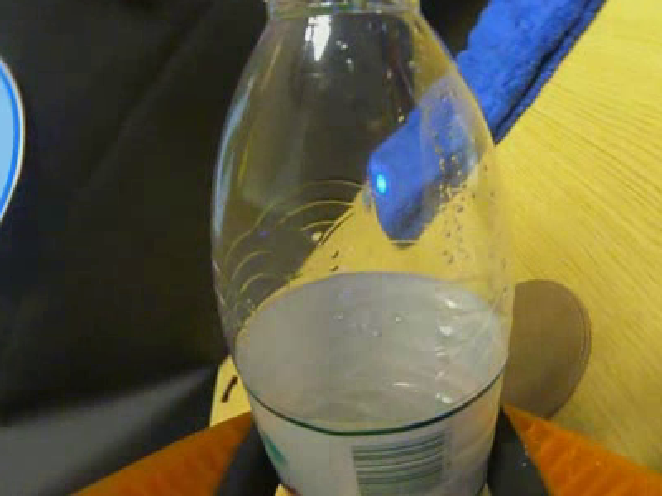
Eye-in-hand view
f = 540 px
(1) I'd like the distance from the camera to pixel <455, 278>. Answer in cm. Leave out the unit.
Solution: 9.2
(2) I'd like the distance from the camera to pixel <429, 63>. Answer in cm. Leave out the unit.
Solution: 8.5
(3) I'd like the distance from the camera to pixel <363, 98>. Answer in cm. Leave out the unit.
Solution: 8.3
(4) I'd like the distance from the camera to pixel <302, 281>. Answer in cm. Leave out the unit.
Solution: 9.1
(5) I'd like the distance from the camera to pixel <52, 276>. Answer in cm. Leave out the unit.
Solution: 52.6
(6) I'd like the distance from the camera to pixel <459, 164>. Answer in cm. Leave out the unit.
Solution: 8.8
